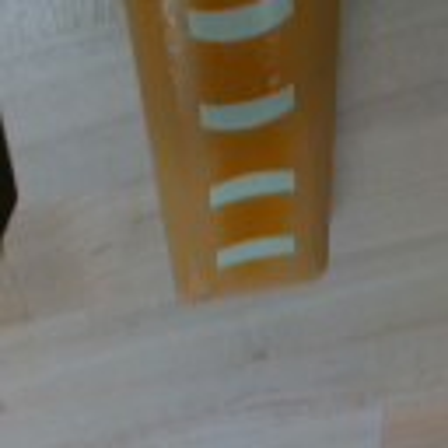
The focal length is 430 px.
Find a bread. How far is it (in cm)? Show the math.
Pixel: (236, 141)
Opposite edges: (152, 150), (330, 150)
Span in pixels = 330 - 152 = 178 px
Real span ≈ 4.5 cm
Depth = focal length × real span / span in pixels = 430 × 4.5 / 178 = 10.9 cm
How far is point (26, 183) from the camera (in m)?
0.13
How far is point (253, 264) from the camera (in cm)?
11.6
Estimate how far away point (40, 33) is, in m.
0.11
